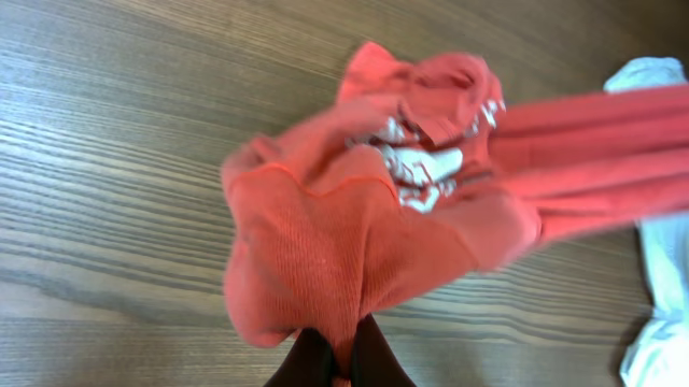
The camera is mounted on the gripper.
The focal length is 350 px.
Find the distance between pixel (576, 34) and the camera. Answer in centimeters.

53.8 cm

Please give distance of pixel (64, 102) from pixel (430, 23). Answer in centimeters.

39.7 cm

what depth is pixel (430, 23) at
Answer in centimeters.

43.5 cm

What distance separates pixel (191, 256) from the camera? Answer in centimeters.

31.7 cm

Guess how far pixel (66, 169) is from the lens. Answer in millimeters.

287 mm

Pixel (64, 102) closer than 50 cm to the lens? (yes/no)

yes

